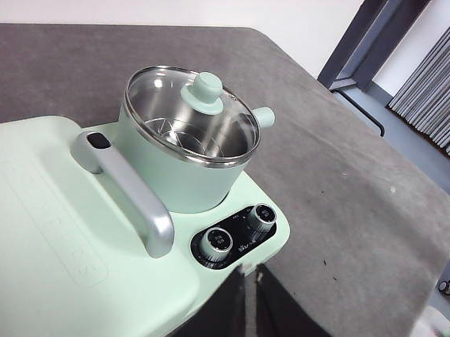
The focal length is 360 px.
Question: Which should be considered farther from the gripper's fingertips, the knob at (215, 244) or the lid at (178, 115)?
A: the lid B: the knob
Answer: A

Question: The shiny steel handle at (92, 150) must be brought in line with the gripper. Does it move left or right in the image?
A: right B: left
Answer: A

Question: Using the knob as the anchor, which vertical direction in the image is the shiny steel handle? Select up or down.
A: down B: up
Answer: B

